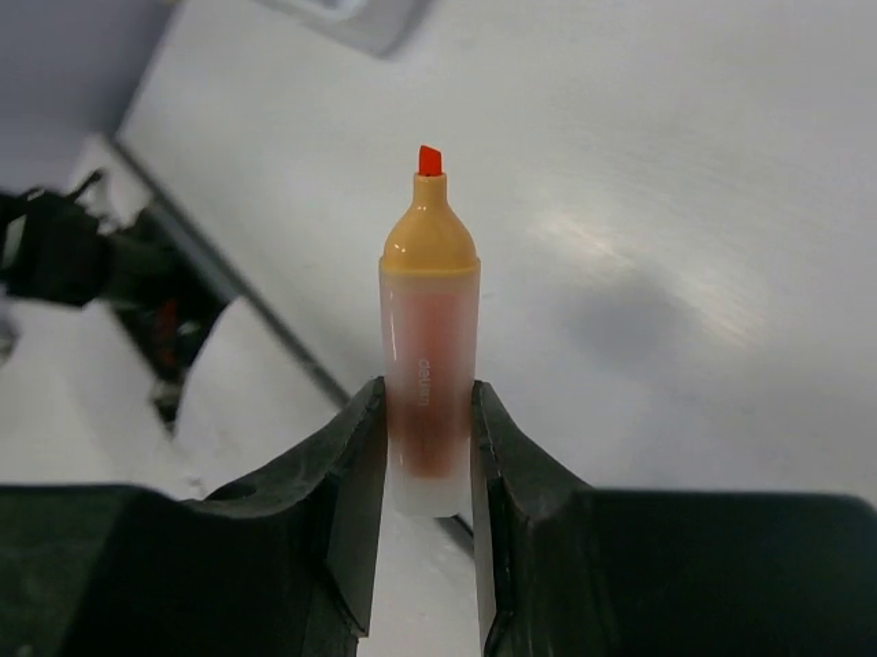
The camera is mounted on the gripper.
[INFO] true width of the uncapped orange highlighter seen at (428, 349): 2 centimeters.
